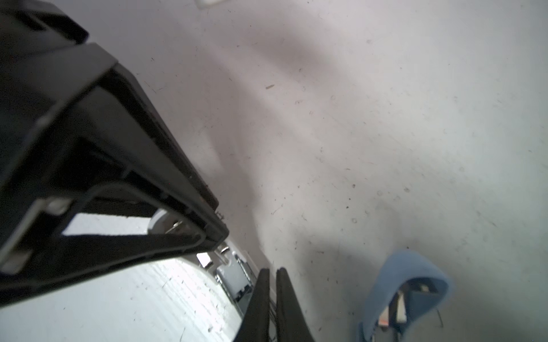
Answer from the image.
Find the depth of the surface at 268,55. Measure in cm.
17.8 centimetres
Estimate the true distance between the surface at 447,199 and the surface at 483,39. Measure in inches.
6.4 inches
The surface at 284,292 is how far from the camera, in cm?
7.6 centimetres
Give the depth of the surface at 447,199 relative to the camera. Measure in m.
0.148 metres
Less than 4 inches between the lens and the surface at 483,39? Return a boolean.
false
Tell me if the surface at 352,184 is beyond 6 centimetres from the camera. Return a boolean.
true
